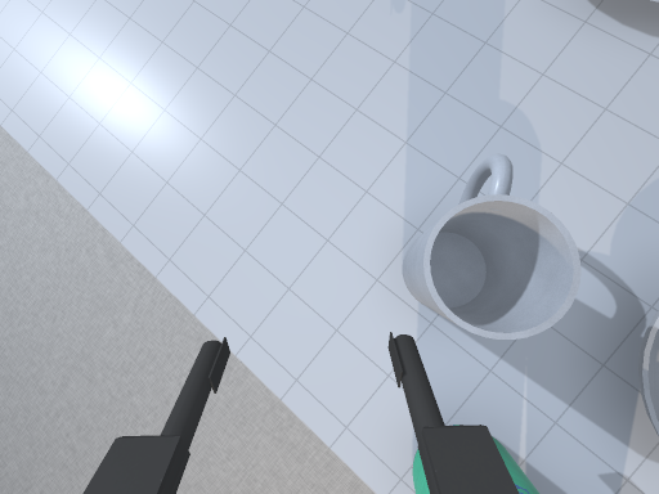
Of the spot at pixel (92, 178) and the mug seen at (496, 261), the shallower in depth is the mug seen at (496, 261).
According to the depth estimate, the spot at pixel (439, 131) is 24cm from the camera.
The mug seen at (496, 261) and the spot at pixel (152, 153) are 33cm apart.
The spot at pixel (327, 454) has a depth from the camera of 101cm.
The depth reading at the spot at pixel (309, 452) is 102cm.
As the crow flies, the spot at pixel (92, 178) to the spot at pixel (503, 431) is 44cm.
